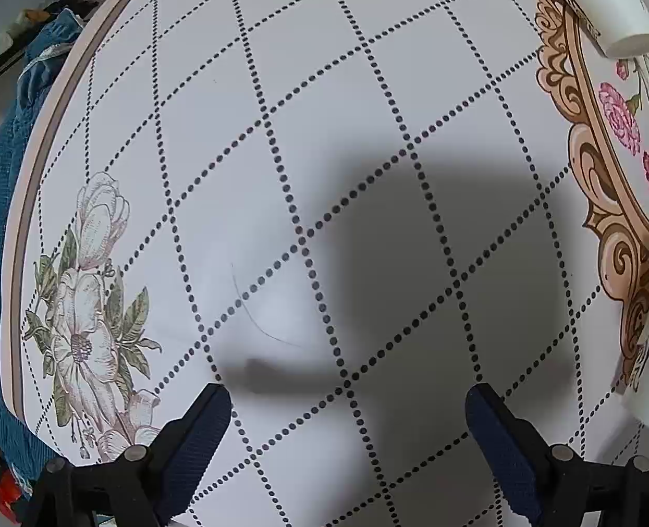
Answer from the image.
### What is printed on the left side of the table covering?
A pale flower with leaves

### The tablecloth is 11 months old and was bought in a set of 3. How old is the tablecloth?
11 months

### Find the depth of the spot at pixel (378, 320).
163 mm

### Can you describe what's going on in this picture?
Two dark gripper fingers reach in from the bottom over a white surface covered in a diamond grid of dots. Floral prints and an ornate brown scroll border decorate it, and a soft shadow falls across the middle. Parts of white objects show at the right edge, and blue fabric lies beyond the left edge.

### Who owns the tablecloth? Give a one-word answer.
Unknown

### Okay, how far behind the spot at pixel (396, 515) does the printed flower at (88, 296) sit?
26 mm

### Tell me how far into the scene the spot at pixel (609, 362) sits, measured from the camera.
146 mm

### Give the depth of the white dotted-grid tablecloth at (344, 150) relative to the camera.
168 mm

